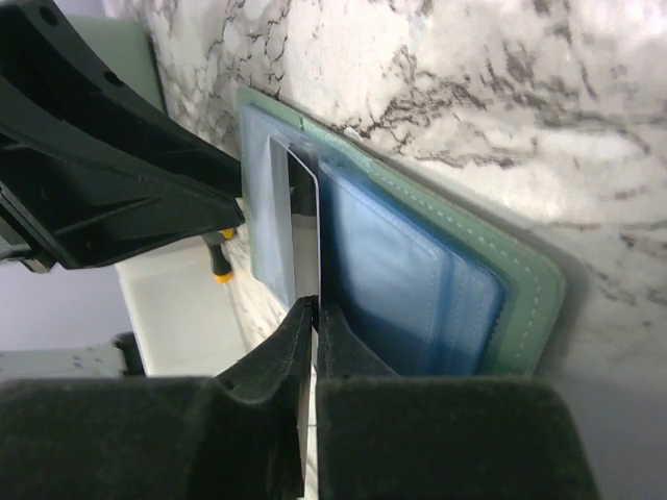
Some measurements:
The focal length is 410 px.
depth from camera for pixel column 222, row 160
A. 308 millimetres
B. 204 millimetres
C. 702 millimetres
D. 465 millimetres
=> B
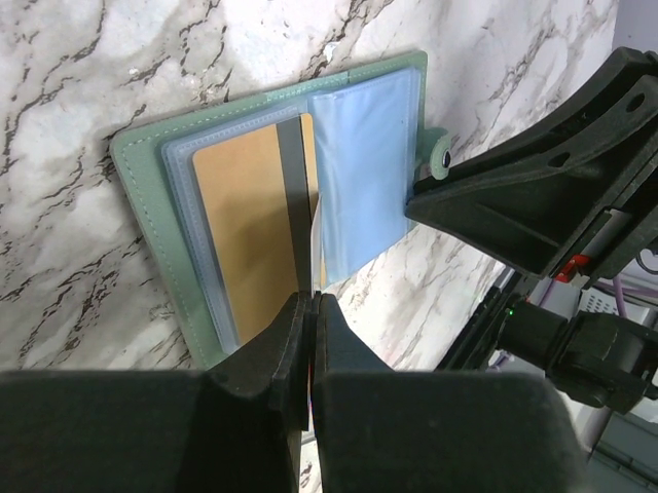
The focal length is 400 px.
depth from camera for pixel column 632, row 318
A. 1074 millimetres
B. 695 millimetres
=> B
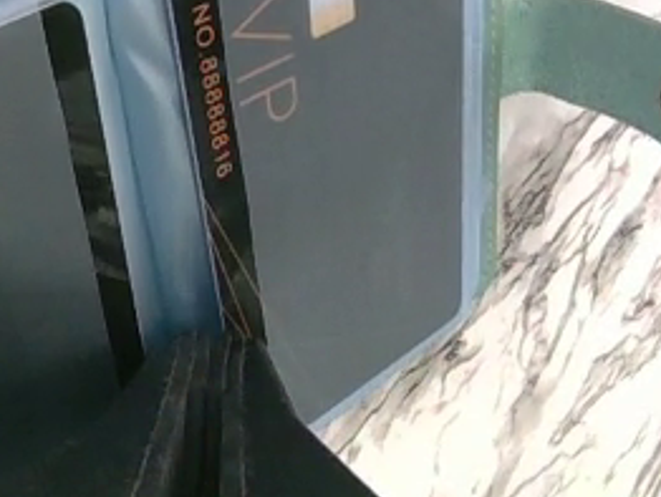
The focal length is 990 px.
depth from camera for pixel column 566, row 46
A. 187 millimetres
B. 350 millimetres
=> A
